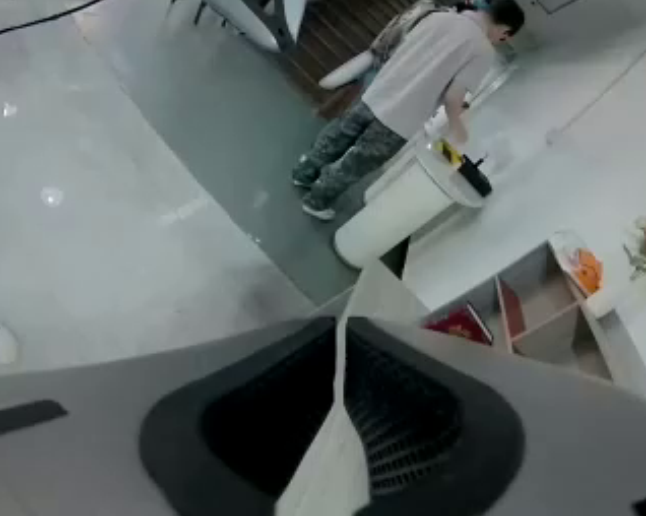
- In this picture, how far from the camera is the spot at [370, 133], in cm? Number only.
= 134.1
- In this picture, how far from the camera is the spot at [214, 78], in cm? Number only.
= 192.6
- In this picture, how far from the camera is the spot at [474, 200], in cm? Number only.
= 154.0
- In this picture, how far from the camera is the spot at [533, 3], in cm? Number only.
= 213.4
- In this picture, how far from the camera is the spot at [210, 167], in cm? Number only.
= 153.7
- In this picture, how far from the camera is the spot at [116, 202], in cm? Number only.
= 130.8
